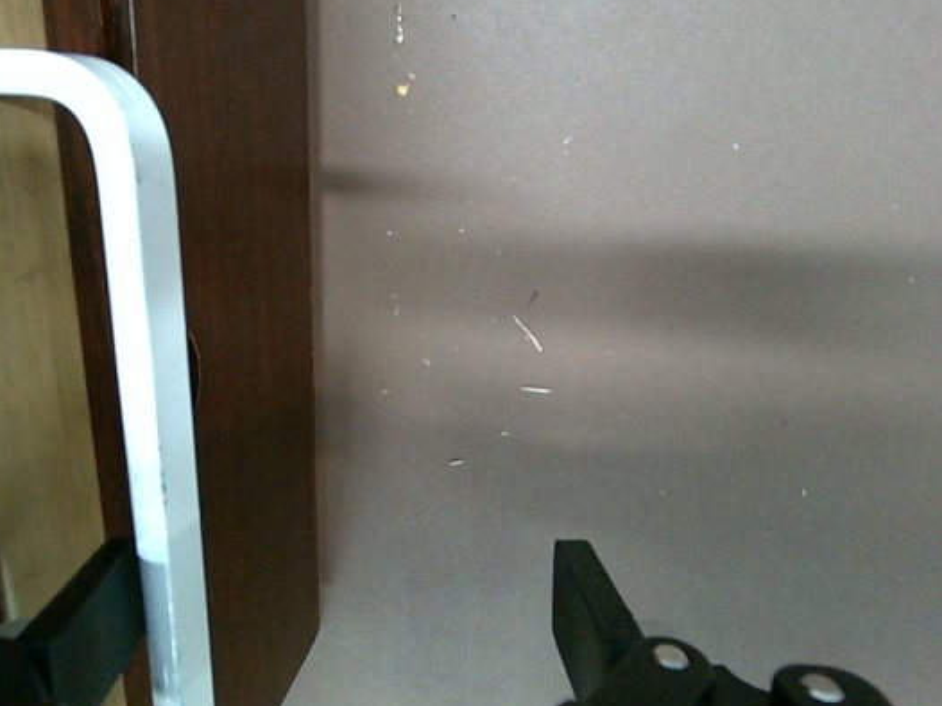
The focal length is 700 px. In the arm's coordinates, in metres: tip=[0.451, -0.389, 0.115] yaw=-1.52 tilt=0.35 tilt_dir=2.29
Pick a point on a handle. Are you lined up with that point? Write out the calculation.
Handle: pixel (113, 108)
Going straight down, the gripper lands at: (452, 360)
Gap right in the picture: about -0.026 m
Gap up in the picture: about 0.104 m
Picture right, in the arm's axes = (cos(yaw), sin(yaw)) = (cos(-1.52), sin(-1.52)) = (0.051, -0.999)
Picture up, in the arm's axes = (-sin(yaw), cos(yaw)) = (0.999, 0.051)
Move = gap right * picture right + gap up * picture up = -0.026 * (0.051, -0.999) + 0.104 * (0.999, 0.051) = (0.103, 0.031) m
New position = tip + move = (0.451, -0.389) + (0.103, 0.031) = (0.554, -0.358) m
Distance to move = sqrt(0.103^2 + 0.031^2) = 0.108 m
Lined up (within 0.02 m)? 0.108 >= 0.02, so no
